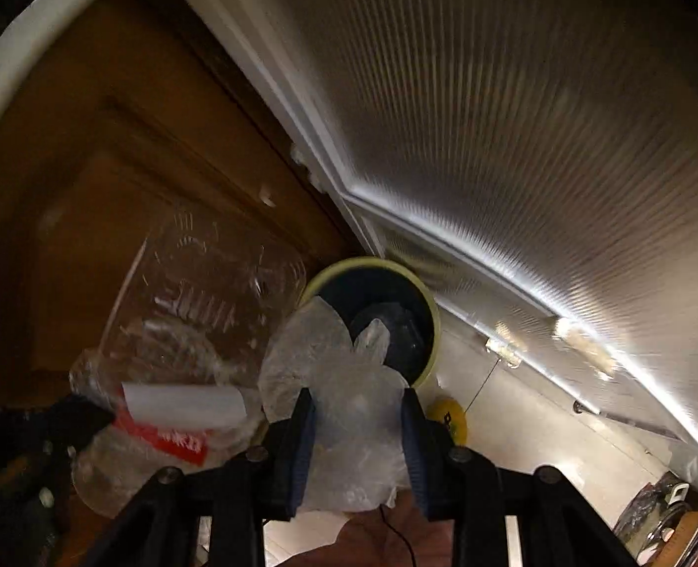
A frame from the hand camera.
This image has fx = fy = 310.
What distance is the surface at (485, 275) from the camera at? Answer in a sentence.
From the lens, the surface at (485, 275) is about 25.4 cm away.
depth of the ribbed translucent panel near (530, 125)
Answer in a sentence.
Looking through the camera, the ribbed translucent panel near (530, 125) is about 9.6 cm away.
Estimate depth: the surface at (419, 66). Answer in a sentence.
Looking through the camera, the surface at (419, 66) is about 10.2 cm away.
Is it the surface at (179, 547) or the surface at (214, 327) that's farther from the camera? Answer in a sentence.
Of the surface at (179, 547) and the surface at (214, 327), the one with the larger depth is the surface at (214, 327).
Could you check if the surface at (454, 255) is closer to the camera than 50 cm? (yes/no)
yes
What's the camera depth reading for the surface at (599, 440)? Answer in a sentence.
Seen from the camera, the surface at (599, 440) lies at a depth of 48.0 cm.
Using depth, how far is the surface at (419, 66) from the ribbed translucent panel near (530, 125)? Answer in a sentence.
Taking depth into account, the surface at (419, 66) and the ribbed translucent panel near (530, 125) are 5.2 cm apart.
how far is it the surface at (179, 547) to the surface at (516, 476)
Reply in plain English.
Straight-line distance, the surface at (179, 547) to the surface at (516, 476): 8.6 cm.
